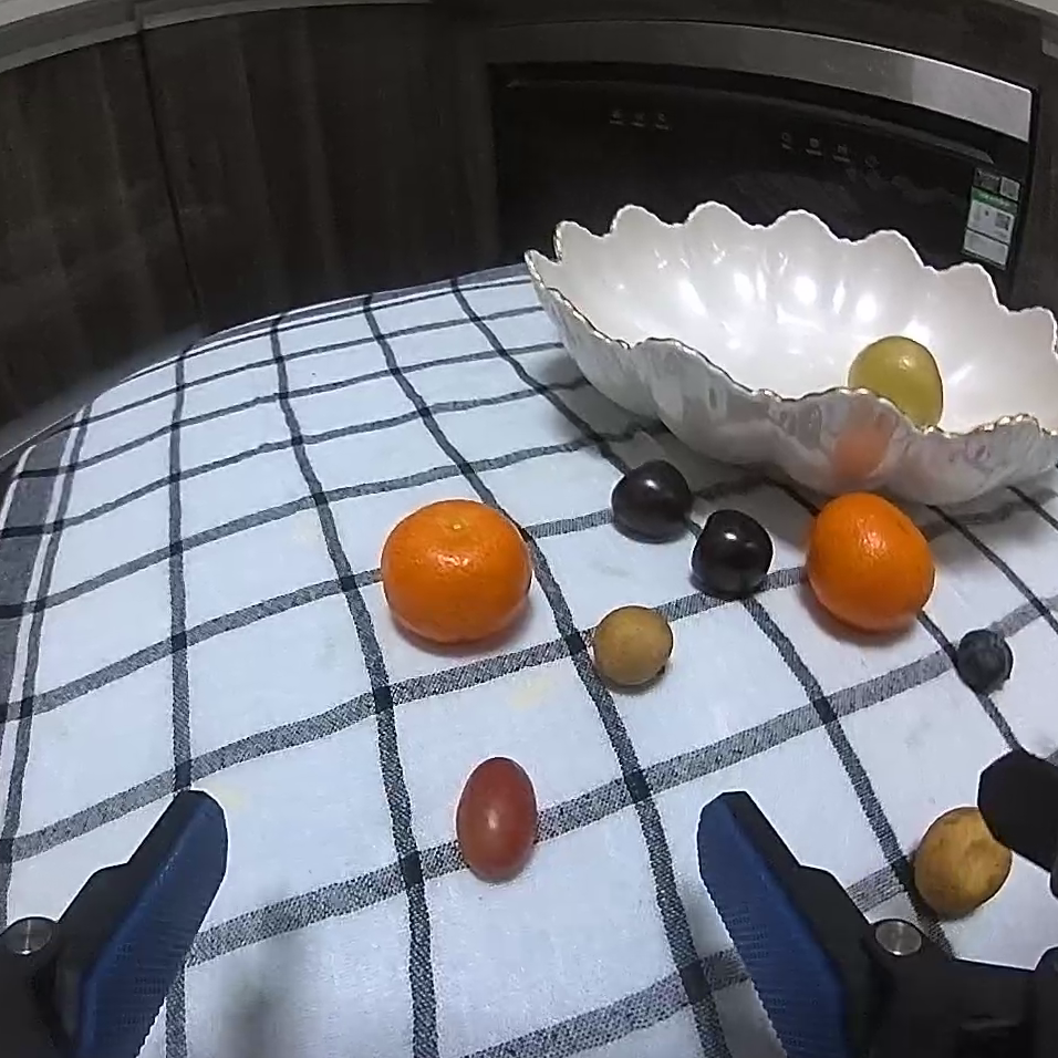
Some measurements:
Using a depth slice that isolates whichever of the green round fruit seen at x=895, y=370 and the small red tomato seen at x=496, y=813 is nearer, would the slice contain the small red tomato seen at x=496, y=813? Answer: yes
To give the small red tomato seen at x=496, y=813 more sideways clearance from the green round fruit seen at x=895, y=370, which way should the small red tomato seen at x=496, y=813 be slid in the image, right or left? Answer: left
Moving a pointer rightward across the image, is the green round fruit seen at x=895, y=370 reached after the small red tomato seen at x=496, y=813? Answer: yes
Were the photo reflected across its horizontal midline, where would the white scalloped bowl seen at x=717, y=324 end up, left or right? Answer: right
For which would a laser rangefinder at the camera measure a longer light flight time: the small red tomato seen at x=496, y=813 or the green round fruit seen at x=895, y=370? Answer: the green round fruit
